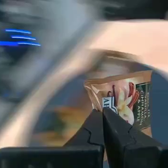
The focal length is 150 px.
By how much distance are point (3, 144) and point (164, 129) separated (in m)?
0.396

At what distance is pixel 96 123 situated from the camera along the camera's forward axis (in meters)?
0.078

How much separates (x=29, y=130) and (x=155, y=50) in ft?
1.257

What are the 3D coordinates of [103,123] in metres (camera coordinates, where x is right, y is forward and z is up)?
(0.011, 0.085, -0.022)

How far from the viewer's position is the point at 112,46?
0.468m

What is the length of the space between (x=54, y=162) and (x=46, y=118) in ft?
1.244

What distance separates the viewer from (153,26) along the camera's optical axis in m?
0.443

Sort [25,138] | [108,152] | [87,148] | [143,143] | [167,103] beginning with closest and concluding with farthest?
[87,148] → [143,143] → [108,152] → [167,103] → [25,138]

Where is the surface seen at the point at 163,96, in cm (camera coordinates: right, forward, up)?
(16.0, 30.5, -2.4)

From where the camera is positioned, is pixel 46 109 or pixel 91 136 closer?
pixel 91 136

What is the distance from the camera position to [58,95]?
0.433 metres

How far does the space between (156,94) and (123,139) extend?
284 mm

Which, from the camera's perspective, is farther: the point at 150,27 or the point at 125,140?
the point at 150,27

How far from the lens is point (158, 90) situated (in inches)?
12.49

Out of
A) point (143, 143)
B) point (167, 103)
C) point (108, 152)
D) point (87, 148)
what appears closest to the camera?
point (87, 148)

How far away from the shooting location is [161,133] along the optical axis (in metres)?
0.266

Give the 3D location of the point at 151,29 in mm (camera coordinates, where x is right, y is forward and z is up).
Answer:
(195, 437, 156)

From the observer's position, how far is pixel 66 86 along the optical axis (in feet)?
1.453

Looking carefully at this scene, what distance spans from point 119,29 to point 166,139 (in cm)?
37.1

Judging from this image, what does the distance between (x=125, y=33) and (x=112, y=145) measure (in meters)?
0.460

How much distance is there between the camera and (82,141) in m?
0.060

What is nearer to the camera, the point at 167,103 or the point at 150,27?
the point at 167,103

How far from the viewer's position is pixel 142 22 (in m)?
0.474
